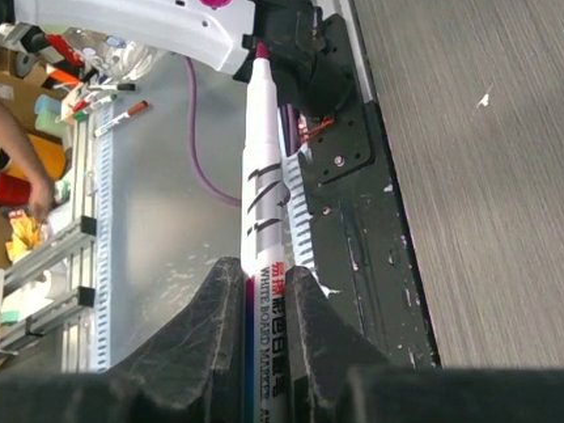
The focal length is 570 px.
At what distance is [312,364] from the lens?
0.266ft

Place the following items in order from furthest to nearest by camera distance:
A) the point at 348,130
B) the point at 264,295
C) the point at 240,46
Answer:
1. the point at 348,130
2. the point at 240,46
3. the point at 264,295

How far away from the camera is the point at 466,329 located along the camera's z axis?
46.0cm

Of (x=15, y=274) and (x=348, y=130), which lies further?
(x=15, y=274)

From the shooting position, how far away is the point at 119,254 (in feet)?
2.71

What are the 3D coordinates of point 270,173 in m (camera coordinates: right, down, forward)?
(-0.003, -0.009, 0.137)

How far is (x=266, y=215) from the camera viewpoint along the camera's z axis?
13.2 centimetres

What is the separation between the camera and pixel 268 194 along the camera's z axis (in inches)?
5.29

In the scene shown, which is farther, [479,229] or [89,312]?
[89,312]

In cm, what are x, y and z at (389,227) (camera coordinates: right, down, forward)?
(10.1, 1.5, 53.4)

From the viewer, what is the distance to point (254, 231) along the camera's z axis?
13.1 cm

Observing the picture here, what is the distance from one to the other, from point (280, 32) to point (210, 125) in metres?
0.28

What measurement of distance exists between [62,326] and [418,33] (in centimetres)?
67.2

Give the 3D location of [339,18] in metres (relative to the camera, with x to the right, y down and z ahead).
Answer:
(0.066, -0.220, 0.643)

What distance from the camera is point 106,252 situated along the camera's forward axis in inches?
33.42

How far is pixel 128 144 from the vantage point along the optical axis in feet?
2.93

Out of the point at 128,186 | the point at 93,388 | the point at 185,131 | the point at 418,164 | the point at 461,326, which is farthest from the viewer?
the point at 128,186

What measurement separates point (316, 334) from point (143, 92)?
87.0 cm

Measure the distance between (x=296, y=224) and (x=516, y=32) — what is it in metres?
0.28

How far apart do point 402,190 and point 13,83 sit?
9.893ft

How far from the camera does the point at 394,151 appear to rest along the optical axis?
0.55m

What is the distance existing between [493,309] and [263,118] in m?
0.36

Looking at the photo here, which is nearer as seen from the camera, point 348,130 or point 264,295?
point 264,295
